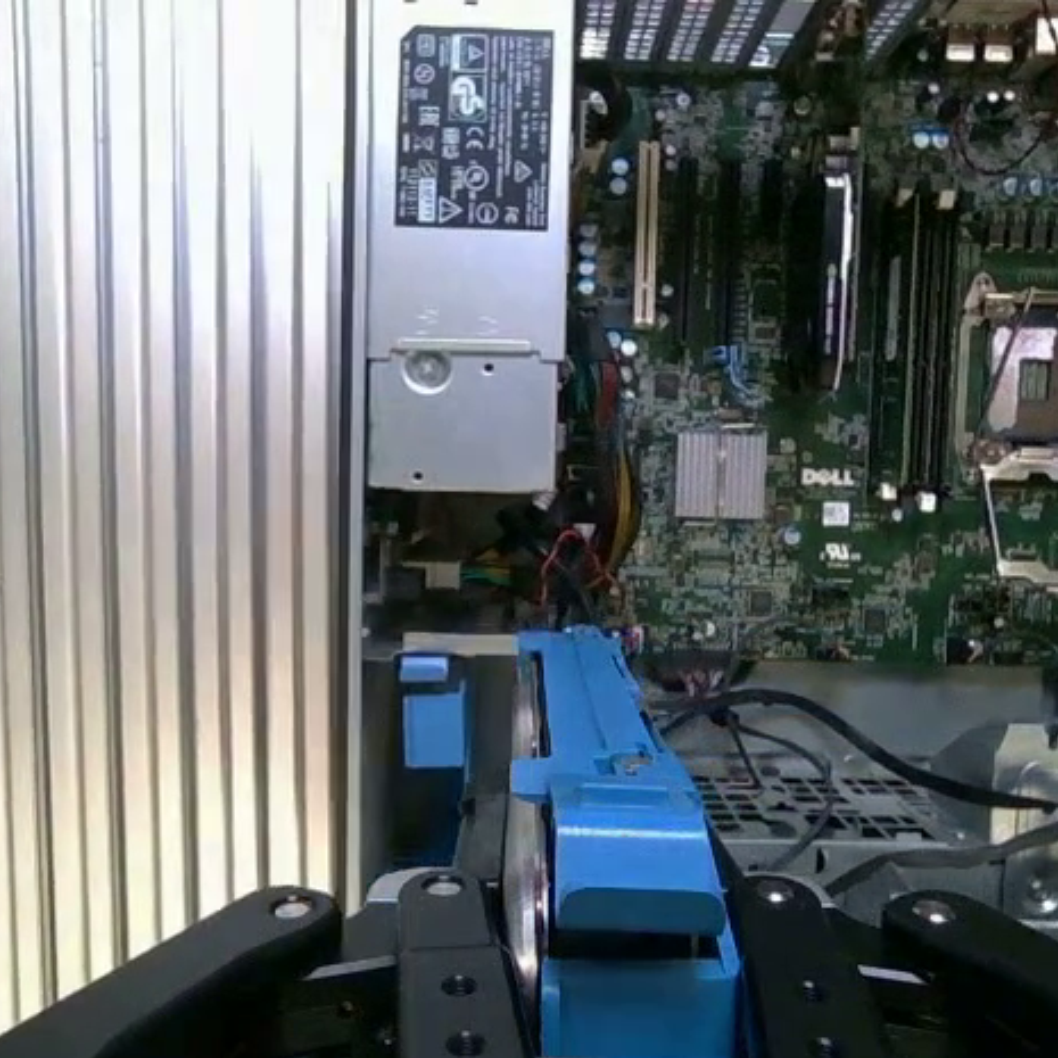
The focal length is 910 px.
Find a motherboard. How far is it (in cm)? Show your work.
Pixel: (908, 312)
Endpoints: (896, 663), (908, 69)
Apparent size = √((908 − 896)² + (663 − 69)²) = 594 px
True size ≈ 29.4 cm
Depth = focal length × true size ÷ apparent size = 910 × 29.4 ÷ 594 = 45.0 cm
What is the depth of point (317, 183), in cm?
46.4
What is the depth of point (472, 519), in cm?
39.4
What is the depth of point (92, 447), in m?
0.476
